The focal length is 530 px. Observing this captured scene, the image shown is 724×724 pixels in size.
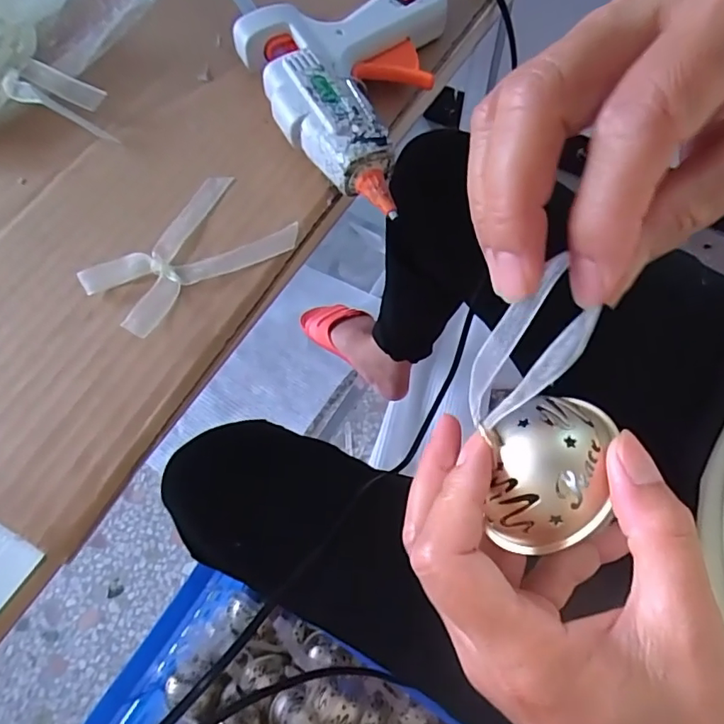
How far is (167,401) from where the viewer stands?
8.26 inches

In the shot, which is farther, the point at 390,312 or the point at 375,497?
the point at 390,312

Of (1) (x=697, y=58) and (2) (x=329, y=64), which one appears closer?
(1) (x=697, y=58)

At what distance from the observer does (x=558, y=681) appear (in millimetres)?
151

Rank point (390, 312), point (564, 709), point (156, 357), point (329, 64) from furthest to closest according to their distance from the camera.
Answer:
point (390, 312)
point (329, 64)
point (156, 357)
point (564, 709)

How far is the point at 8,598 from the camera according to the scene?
18.6 cm

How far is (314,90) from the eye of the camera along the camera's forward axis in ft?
0.774

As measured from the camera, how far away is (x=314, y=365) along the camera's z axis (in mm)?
1044

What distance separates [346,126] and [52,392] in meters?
0.163

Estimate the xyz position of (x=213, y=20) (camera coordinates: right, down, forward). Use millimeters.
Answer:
(-80, -184, 287)

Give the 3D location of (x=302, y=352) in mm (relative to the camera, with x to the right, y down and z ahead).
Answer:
(-120, -19, 1071)

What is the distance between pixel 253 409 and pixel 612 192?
911 mm

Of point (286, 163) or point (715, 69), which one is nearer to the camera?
point (715, 69)

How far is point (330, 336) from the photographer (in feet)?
2.918

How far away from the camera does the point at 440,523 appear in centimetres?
16.9

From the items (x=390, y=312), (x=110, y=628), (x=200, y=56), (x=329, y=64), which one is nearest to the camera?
(x=329, y=64)

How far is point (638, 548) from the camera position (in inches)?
6.45

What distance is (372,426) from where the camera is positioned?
3.264 feet

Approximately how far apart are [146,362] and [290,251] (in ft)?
0.253

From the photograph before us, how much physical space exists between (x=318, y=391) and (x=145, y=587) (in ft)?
1.450

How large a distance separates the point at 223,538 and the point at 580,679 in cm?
29.3

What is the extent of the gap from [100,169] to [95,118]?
3.1cm

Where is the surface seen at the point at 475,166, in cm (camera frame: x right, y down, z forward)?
(3.4, -5.8, 15.9)
